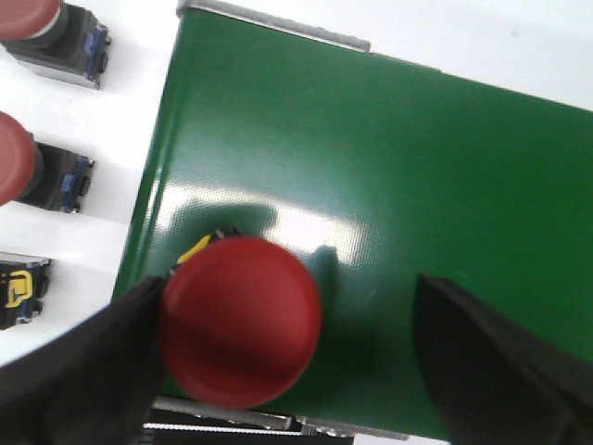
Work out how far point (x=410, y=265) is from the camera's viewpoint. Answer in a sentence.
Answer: Point (x=410, y=265) appears at a camera distance of 7.4 in.
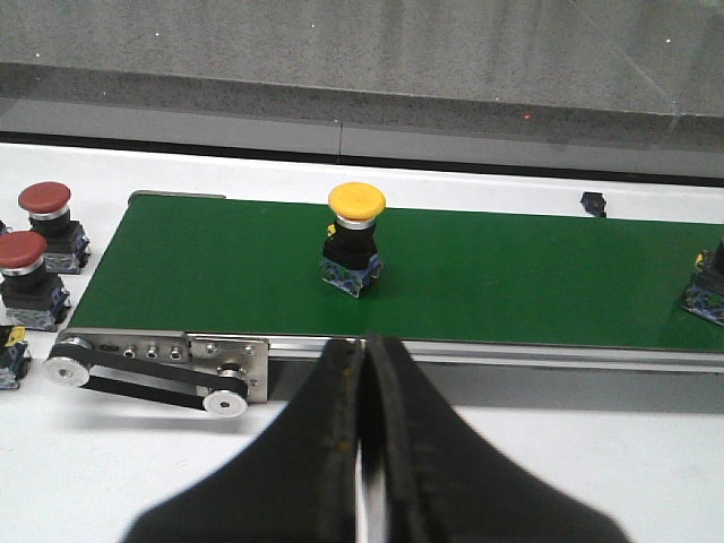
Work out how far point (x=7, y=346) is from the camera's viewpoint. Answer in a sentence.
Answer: Point (x=7, y=346) appears at a camera distance of 14.9 in.
